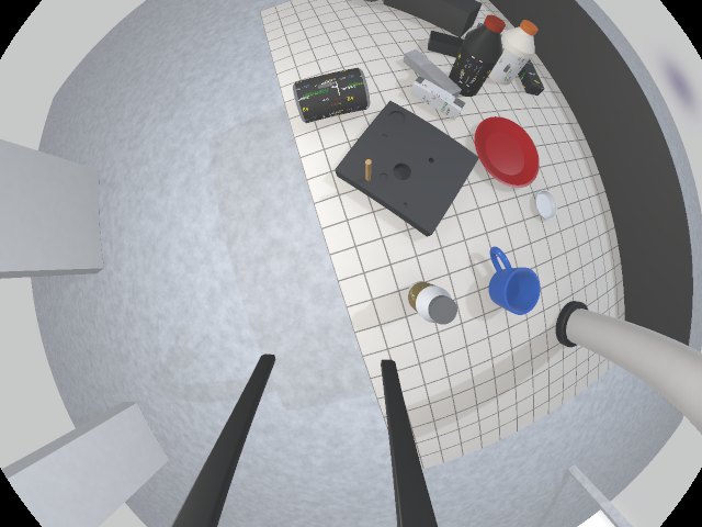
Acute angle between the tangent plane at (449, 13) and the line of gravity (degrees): 0°
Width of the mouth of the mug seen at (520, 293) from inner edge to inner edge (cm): 6.2 centimeters
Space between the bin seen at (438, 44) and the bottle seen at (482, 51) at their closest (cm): 4.3 centimeters
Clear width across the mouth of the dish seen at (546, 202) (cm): 5.1 centimeters
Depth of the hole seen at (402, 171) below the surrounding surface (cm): 1.8 centimeters
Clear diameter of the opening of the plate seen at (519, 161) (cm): 12.8 centimeters
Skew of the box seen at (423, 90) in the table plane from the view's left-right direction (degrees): 34°
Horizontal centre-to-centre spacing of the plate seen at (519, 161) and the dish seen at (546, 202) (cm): 11.7 centimeters
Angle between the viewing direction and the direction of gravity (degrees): 4°
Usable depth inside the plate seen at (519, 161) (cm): 1.3 centimeters
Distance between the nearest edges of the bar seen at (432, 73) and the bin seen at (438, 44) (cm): 4.2 centimeters
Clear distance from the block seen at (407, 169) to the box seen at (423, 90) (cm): 5.5 centimeters
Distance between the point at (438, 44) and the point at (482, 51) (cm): 15.2 centimeters
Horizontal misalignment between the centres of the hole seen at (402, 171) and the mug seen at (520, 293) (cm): 24.8 centimeters
